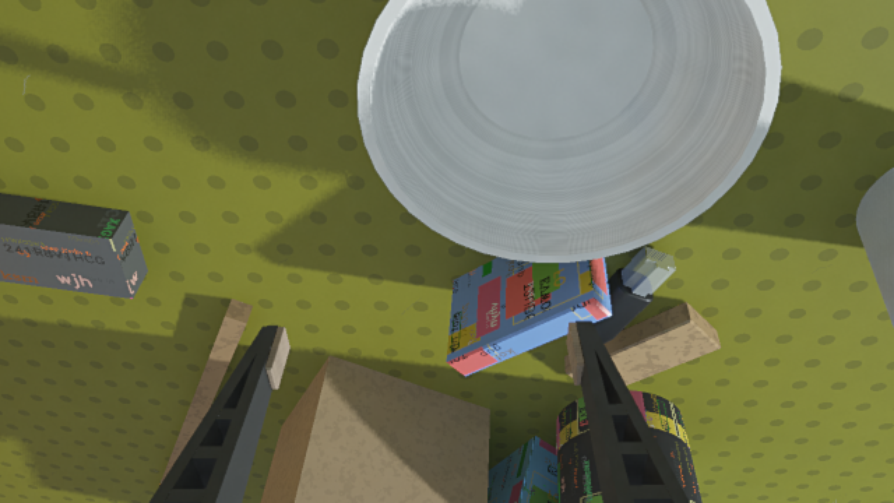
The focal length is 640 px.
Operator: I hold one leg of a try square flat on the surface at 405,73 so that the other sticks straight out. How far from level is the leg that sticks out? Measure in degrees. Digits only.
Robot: 34
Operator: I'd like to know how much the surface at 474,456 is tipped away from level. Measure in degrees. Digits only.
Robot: 90
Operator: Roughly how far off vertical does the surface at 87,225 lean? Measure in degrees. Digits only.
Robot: 0
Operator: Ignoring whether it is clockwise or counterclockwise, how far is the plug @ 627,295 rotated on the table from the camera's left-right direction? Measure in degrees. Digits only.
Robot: 68
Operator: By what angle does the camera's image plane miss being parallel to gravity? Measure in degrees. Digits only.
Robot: 44
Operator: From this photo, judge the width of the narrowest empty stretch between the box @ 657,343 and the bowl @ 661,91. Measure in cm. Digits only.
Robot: 7
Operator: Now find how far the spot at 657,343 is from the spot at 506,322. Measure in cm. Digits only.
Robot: 7
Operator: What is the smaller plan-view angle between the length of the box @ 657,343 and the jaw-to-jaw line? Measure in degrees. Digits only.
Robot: 43
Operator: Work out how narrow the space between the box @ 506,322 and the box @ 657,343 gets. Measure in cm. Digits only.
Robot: 5
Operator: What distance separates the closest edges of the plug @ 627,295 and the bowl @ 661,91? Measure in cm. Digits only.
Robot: 4
